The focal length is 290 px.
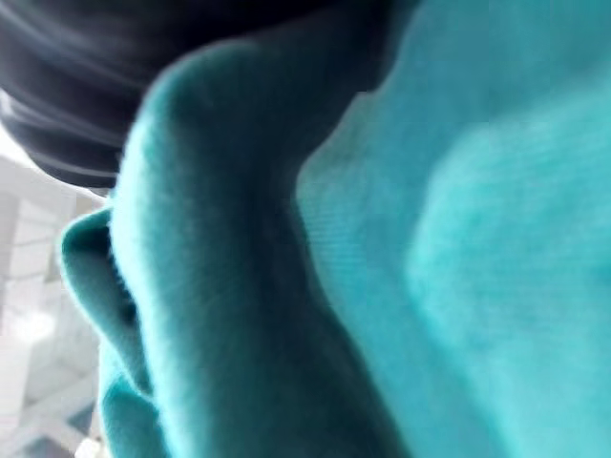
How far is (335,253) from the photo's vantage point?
6.2 centimetres

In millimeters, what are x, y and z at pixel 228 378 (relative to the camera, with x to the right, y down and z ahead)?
(-12, 23, 49)

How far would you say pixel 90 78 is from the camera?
6.0 cm

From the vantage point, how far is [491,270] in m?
0.047

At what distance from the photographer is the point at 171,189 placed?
0.048m

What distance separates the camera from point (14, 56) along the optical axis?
0.199 ft

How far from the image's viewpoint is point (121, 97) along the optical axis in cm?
6.3

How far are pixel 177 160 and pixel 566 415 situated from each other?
0.071 meters

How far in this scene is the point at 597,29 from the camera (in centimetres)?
4.0

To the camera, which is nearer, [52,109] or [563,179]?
[563,179]

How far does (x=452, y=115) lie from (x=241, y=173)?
0.131 ft

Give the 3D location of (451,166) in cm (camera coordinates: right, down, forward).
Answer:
(2.7, -1.3, 5.2)

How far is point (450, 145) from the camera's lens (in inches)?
2.07

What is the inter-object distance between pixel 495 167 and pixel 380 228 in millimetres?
21

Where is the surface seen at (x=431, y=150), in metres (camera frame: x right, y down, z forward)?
(0.025, -0.017, 0.054)

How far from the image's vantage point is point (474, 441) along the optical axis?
53 mm

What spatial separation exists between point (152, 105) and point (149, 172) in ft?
0.033

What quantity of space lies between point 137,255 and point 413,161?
5.3 centimetres

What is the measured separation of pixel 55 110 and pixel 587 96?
0.102 m

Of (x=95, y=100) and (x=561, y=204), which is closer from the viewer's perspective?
(x=561, y=204)
